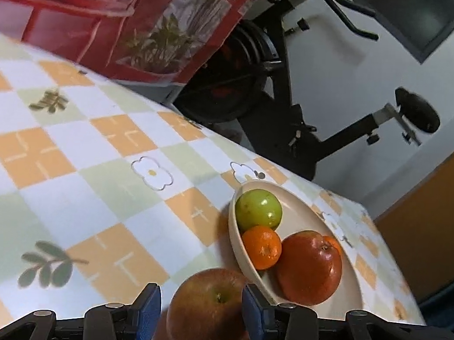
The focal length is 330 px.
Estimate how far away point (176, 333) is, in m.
0.157
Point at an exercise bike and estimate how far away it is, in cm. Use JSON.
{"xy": [227, 89], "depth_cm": 130.9}
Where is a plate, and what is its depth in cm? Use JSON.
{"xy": [297, 216], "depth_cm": 39.5}
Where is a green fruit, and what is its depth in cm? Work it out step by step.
Location: (256, 208)
Edges: (256, 188), (259, 225)
Span in pixels = √((259 - 256)² + (225 - 188)²) = 37 px
Real span ≈ 3.5 cm
Distance = focal length · real span / span in pixels = 330 · 3.5 / 37 = 31.2 cm
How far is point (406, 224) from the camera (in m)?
0.844
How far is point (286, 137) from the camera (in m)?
1.249
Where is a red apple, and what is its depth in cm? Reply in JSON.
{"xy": [309, 265], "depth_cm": 26.7}
